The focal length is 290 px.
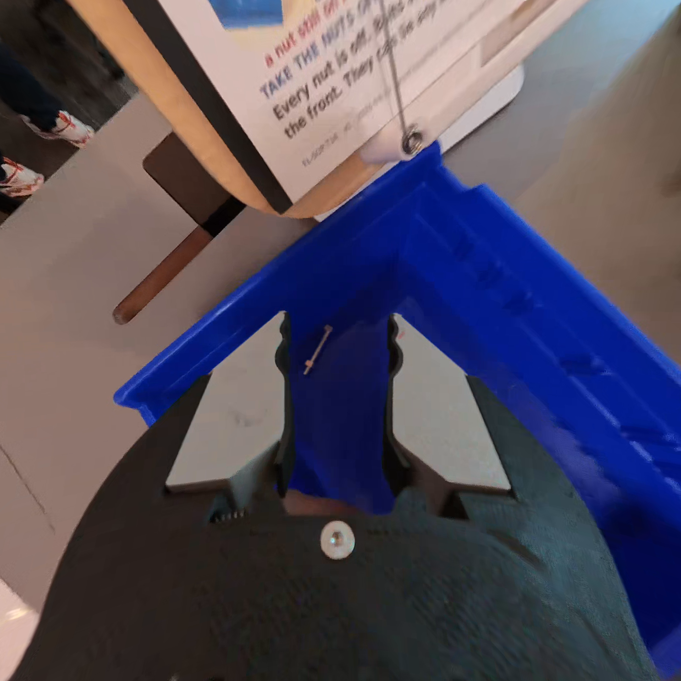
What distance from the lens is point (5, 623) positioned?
241 millimetres

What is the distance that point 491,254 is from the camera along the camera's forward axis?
0.525ft

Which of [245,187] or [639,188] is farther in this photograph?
[639,188]

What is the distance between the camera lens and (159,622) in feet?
0.13

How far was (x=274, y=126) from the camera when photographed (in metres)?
0.11

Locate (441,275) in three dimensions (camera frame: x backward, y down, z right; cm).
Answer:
(-21.6, -4.9, 7.6)

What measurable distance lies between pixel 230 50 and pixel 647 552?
1.136 feet

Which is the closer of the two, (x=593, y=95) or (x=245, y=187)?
(x=245, y=187)

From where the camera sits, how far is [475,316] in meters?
0.21

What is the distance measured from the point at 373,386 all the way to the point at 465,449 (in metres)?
0.16

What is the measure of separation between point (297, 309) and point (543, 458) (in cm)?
15.8

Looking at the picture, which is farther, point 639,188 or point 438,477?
point 639,188

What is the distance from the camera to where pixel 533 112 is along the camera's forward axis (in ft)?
0.82

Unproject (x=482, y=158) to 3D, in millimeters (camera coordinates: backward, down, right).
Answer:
(-248, -158, 123)

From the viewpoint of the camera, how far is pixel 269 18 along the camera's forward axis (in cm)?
9.3

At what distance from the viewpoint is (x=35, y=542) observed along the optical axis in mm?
247

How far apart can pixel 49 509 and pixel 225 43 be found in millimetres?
362
